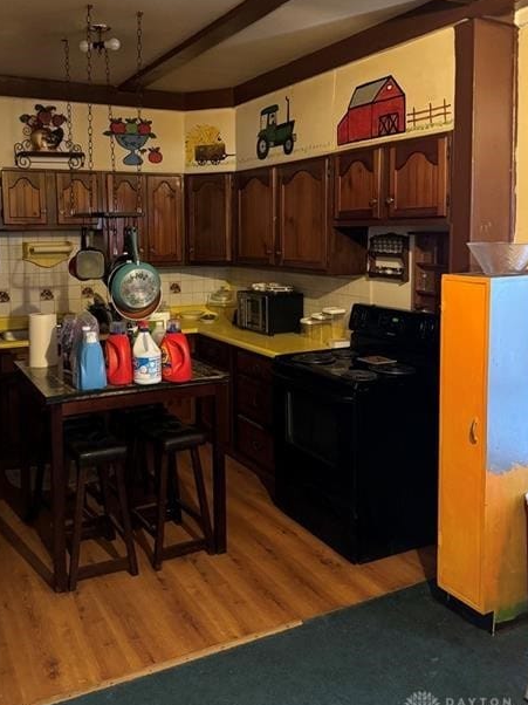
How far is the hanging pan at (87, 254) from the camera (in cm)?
331.2
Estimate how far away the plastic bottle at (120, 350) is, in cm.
277.0
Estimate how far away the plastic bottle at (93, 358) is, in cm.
268.2
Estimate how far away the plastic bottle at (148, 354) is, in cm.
277.0
